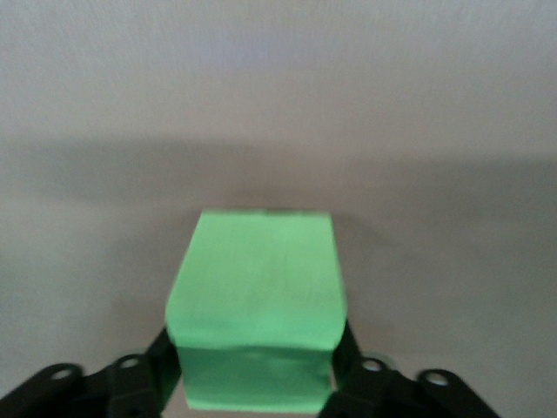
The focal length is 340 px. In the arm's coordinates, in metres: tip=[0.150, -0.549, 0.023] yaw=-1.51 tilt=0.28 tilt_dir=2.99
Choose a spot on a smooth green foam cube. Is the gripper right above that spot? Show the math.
Smooth green foam cube: pixel (256, 308)
Spot straight below the gripper: (260, 340)
Offset right in the picture ≈ 0.004 m
Offset up in the picture ≈ 0.043 m
Picture right, in the arm's axes = (cos(yaw), sin(yaw)) = (cos(-1.51), sin(-1.51)) = (0.061, -0.998)
Picture up, in the arm's axes = (-sin(yaw), cos(yaw)) = (0.998, 0.061)
Move = offset right × picture right + offset up × picture up = 0.004 × (0.061, -0.998) + 0.043 × (0.998, 0.061) = (0.043, -0.001) m
Goal = tip + move = (0.150, -0.549) + (0.043, -0.001) = (0.193, -0.550) m
Distance to move = √(0.043² + (-0.001)²) = 0.043 m
Lined up (within 0.02 m)? 0.043 ≥ 0.02, so no
